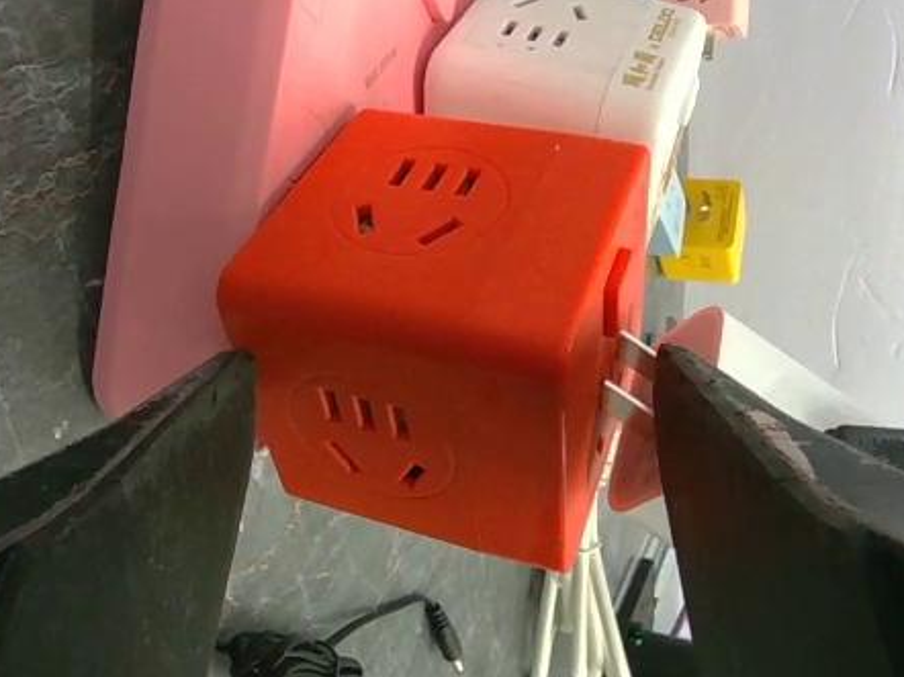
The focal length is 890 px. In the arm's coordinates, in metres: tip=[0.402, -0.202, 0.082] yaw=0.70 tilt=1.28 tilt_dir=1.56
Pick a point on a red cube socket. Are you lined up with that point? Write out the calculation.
Red cube socket: at (432, 285)
Going straight down, the gripper lands at: (450, 366)
Error right in the image ≈ -0.015 m
Error up in the image ≈ 0.015 m
Image right, in the arm's axes = (cos(yaw), sin(yaw)) = (cos(0.70), sin(0.70)) = (0.765, 0.644)
Image up, in the arm's axes = (-sin(yaw), cos(yaw)) = (-0.644, 0.765)
Move = error right × image right + error up × image up = -0.015 × (0.765, 0.644) + 0.015 × (-0.644, 0.765) = (-0.021, 0.002) m
Goal = tip + move = (0.402, -0.202) + (-0.021, 0.002) = (0.381, -0.200) m
Distance to move = √((-0.021)² + 0.002²) = 0.021 m
Lined up (within 0.02 m)? 0.021 ≥ 0.02, so no
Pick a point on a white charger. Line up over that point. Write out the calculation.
White charger: at (565, 58)
Going straight down, the gripper lands at: (450, 366)
Error right in the image ≈ 0.057 m
Error up in the image ≈ 0.059 m
Image right, in the arm's axes = (cos(yaw), sin(yaw)) = (cos(0.70), sin(0.70)) = (0.765, 0.644)
Image up, in the arm's axes = (-sin(yaw), cos(yaw)) = (-0.644, 0.765)
Move = error right × image right + error up × image up = 0.057 × (0.765, 0.644) + 0.059 × (-0.644, 0.765) = (0.006, 0.082) m
Goal = tip + move = (0.402, -0.202) + (0.006, 0.082) = (0.408, -0.120) m
Distance to move = √(0.006² + 0.082²) = 0.082 m
Lined up before moving (within 0.02 m)? 0.082 ≥ 0.02, so no
